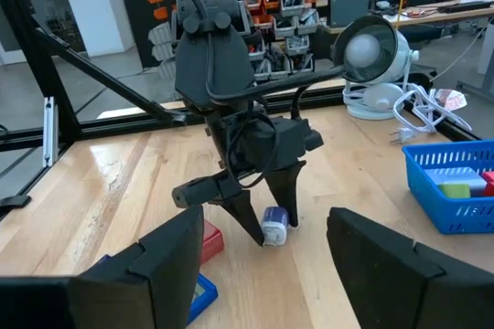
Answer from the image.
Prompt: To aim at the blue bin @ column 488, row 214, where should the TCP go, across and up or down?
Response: right: 9.5 inches, then down: 3.7 inches

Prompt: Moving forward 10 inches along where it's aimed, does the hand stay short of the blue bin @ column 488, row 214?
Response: no

